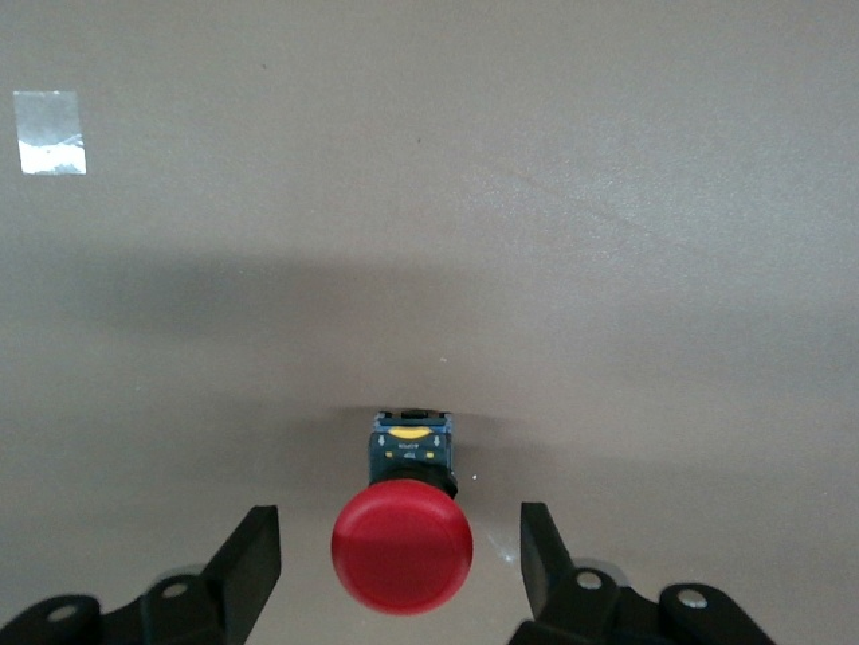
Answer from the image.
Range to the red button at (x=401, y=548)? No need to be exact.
Roughly 14 cm.
